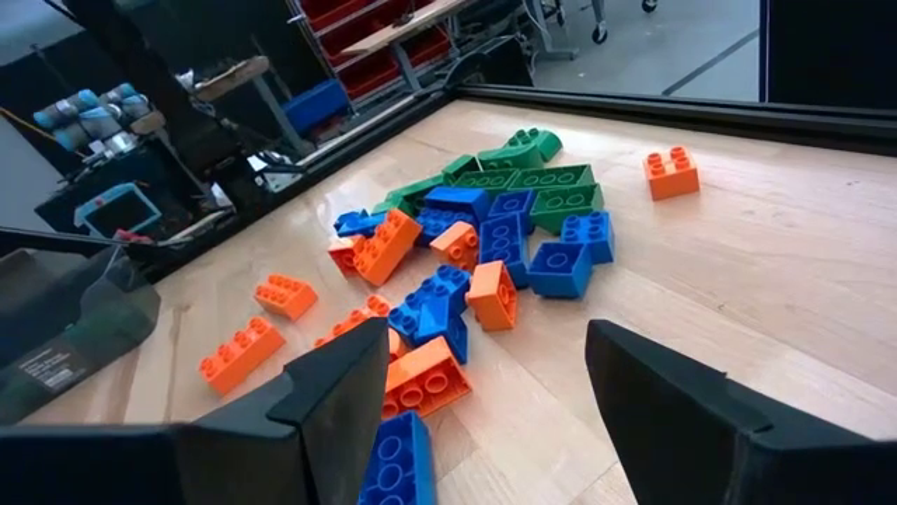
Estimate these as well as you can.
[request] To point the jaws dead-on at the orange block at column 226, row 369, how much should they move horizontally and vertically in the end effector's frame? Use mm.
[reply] Left: 191 mm and down: 156 mm
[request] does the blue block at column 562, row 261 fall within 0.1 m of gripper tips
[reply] Nope
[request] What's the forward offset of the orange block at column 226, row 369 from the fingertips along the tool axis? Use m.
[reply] 0.211 m
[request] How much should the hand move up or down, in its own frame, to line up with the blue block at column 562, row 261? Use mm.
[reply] Down: 51 mm
